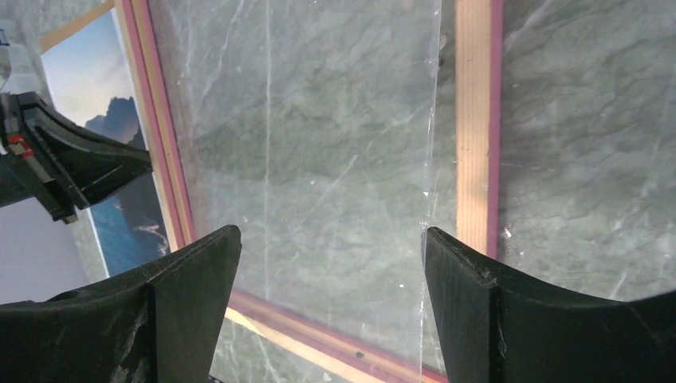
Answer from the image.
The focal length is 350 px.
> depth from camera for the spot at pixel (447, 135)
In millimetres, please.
The spot at pixel (447, 135) sits about 187 millimetres away.
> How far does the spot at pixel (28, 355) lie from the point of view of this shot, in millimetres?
Approximately 52 millimetres.
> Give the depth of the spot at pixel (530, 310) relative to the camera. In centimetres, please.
Depth: 6.3 centimetres.
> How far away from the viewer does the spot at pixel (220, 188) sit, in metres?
The camera is 0.332 metres from the spot at pixel (220, 188).
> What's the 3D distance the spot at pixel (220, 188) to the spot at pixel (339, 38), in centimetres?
Somewhere around 19.0 centimetres.
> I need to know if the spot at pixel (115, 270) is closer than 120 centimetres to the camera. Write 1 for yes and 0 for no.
1
